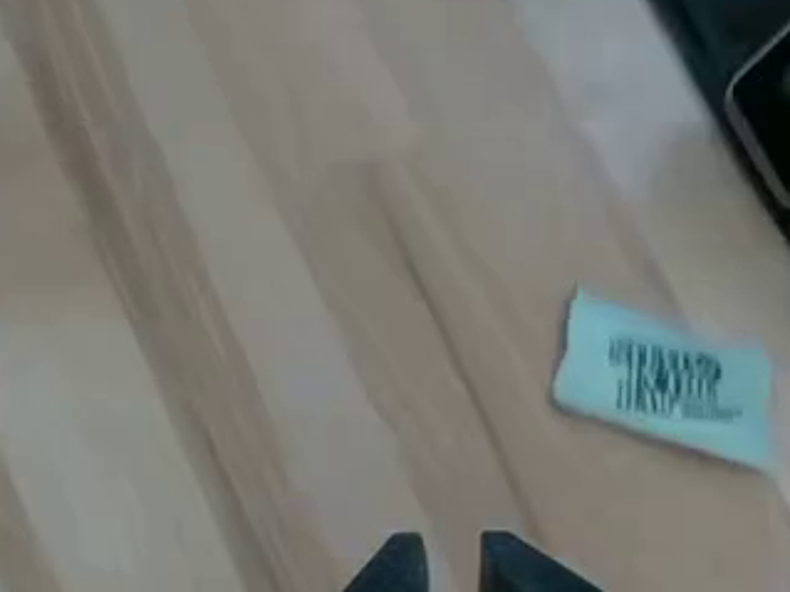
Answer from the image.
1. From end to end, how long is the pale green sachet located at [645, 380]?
That's around 6.1 centimetres.
